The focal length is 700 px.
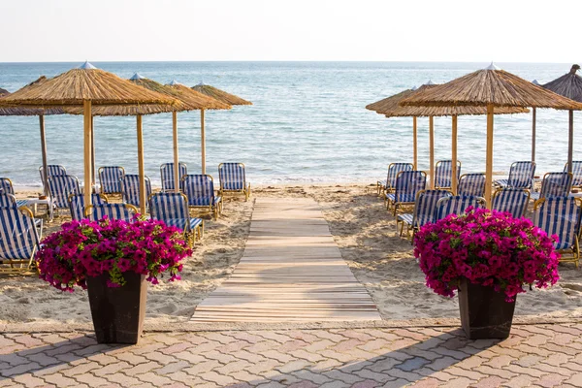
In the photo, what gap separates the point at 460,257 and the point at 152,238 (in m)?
2.34

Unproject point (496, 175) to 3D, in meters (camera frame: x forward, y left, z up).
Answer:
(20.36, -5.96, 0.55)

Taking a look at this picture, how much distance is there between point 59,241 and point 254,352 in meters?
1.71

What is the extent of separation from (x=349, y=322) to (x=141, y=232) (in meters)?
1.90

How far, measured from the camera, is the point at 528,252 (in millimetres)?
5184

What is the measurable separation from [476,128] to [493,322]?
3486 cm

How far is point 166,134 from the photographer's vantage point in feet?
117

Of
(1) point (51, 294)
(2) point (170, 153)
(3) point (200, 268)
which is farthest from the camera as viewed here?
(2) point (170, 153)

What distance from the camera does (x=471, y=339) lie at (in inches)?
217

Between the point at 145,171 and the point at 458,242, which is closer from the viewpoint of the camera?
the point at 458,242

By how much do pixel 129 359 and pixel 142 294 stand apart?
0.52m

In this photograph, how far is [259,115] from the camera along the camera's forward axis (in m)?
43.3

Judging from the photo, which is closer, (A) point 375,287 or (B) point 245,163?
(A) point 375,287

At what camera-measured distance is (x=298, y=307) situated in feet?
21.2

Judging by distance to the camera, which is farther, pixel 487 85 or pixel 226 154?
pixel 226 154

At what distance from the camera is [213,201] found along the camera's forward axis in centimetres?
1130

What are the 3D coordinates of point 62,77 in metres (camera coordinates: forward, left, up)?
(7.89, 2.57, 1.31)

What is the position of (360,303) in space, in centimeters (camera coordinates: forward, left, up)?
(658, -65, -102)

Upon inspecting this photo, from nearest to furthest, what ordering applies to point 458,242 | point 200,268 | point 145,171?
point 458,242 → point 200,268 → point 145,171

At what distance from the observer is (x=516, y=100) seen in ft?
25.2

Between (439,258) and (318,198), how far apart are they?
8.64m

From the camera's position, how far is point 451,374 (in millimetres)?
4863

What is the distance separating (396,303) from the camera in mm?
6738
